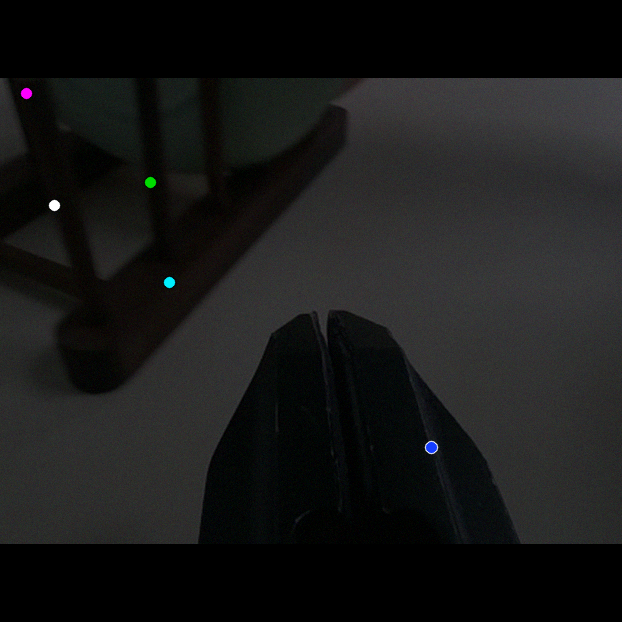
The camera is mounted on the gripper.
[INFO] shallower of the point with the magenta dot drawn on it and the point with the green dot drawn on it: the point with the magenta dot drawn on it
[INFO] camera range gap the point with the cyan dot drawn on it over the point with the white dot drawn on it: 0.04 m
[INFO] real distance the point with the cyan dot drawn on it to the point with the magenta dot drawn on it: 0.08 m
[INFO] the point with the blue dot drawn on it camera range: 0.07 m
